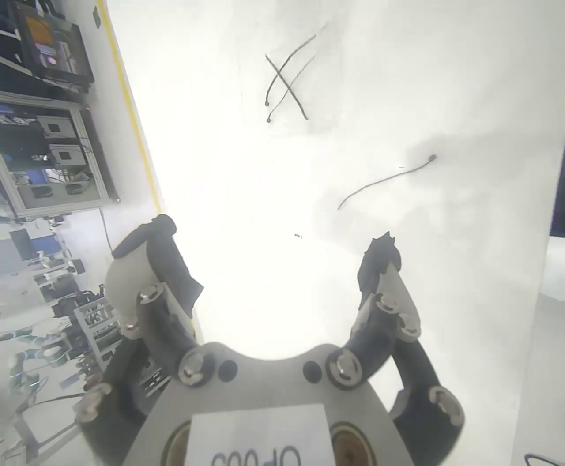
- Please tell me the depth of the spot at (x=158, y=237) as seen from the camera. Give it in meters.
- around 0.090 m
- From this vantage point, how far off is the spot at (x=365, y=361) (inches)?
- around 2.6 in
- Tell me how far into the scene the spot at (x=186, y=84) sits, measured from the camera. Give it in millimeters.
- around 325 mm
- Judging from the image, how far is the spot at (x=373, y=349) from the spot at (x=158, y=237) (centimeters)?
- around 9.8 cm
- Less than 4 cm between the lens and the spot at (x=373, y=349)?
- nope
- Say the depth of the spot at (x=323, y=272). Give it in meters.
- around 0.267 m
